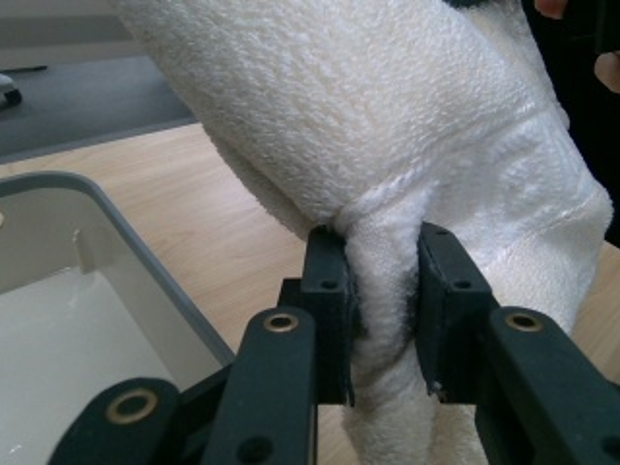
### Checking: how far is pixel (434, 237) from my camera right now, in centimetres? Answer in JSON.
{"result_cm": 9.2}

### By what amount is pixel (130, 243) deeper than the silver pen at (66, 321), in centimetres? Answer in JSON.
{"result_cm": null}

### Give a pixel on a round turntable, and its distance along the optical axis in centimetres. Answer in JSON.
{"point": null, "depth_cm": null}

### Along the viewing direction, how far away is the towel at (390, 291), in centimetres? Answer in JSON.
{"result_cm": 8.8}

